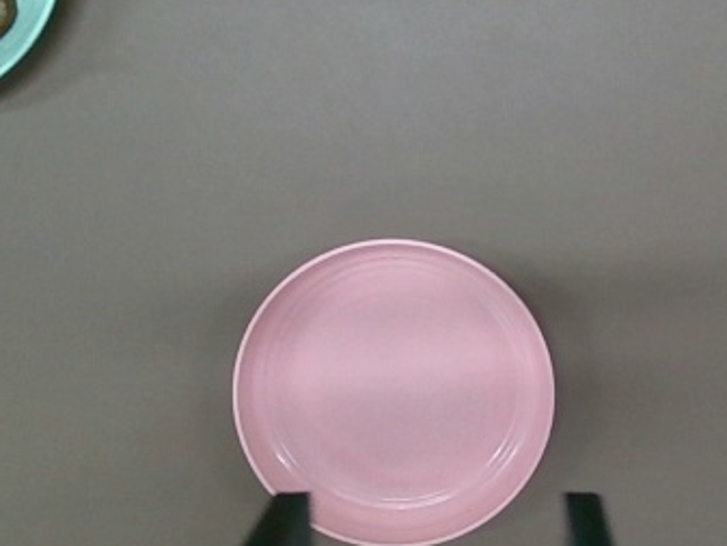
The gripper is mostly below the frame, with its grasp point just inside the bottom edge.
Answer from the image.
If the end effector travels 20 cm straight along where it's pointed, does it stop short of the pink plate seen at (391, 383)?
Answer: Yes.
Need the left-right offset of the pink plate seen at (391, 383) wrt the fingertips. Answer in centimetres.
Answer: Left 5.2 cm.
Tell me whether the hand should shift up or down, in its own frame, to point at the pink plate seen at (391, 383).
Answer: Down.
